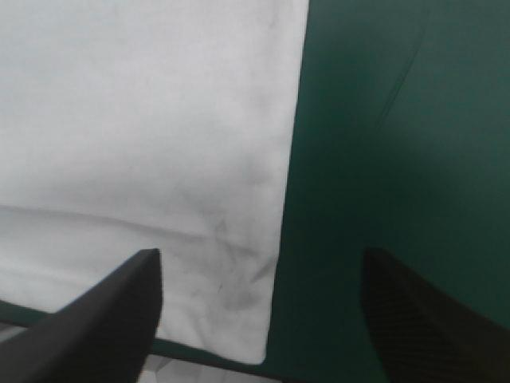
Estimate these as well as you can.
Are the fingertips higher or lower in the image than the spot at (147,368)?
Higher
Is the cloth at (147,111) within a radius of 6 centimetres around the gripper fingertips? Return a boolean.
False
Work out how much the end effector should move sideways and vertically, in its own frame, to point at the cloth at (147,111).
Left: 4.4 centimetres, up: 4.1 centimetres
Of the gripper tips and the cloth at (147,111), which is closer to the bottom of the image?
The gripper tips
